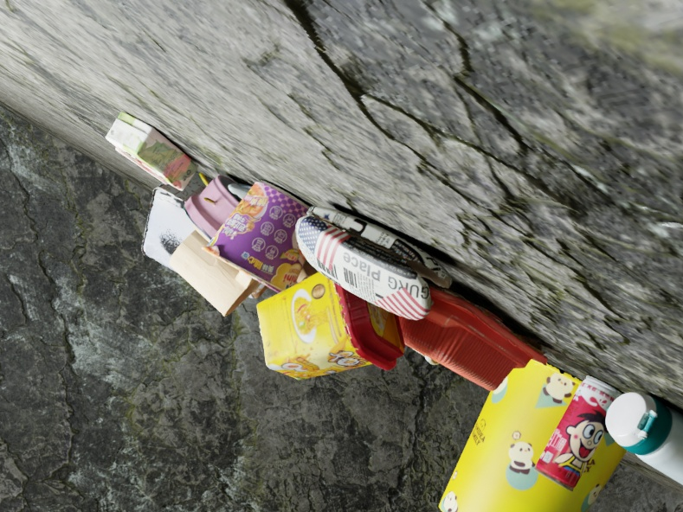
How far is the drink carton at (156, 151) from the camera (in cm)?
98.4
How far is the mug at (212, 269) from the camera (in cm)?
106.0
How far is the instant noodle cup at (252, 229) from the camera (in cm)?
87.0
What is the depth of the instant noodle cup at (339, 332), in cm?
83.1
